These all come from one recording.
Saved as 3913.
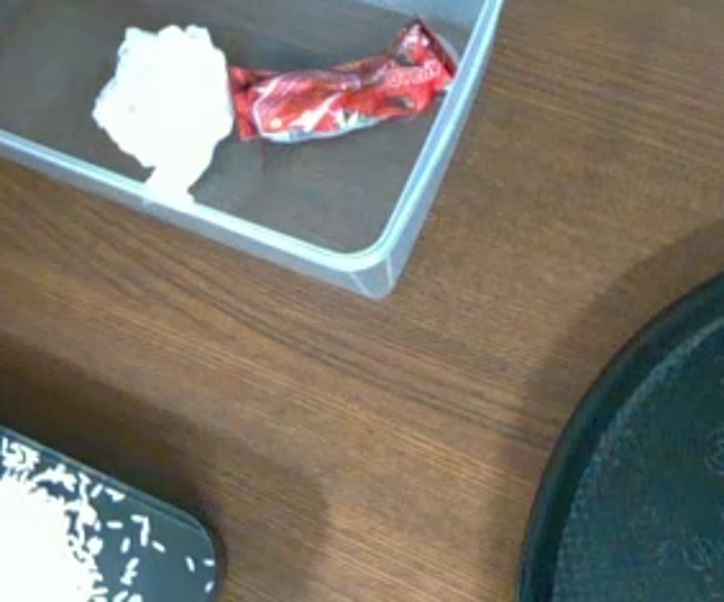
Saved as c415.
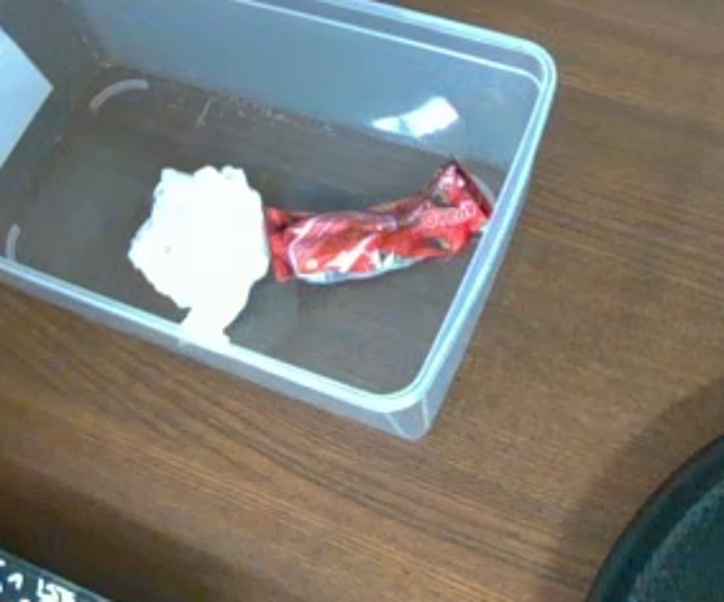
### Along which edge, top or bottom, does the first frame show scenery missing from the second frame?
Bottom.

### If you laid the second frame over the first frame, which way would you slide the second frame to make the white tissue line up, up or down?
Up.

